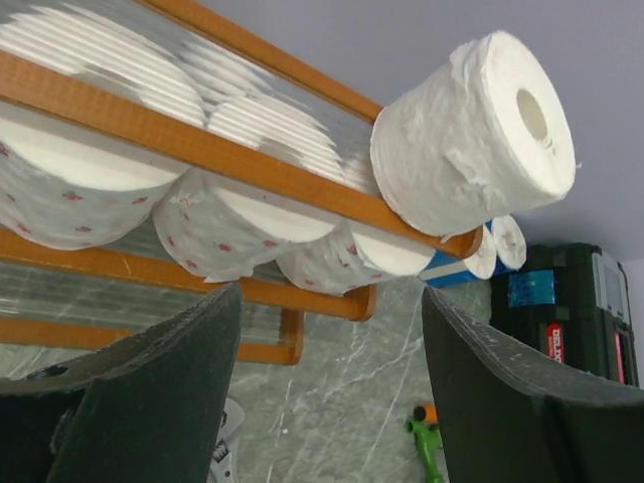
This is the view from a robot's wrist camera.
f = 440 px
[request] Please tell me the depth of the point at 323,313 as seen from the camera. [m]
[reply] I'd estimate 0.434m.
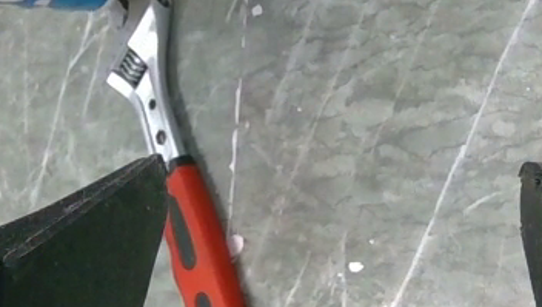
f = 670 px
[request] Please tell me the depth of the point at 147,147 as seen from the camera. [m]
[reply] I'd estimate 0.421m.
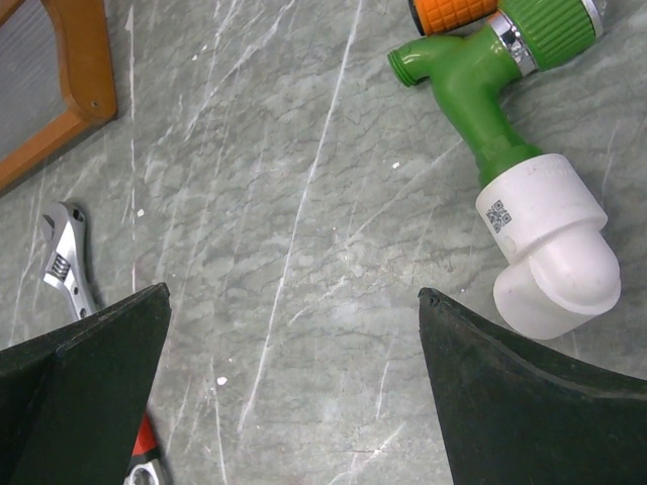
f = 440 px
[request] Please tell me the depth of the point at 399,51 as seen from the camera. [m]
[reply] I'd estimate 0.218m.
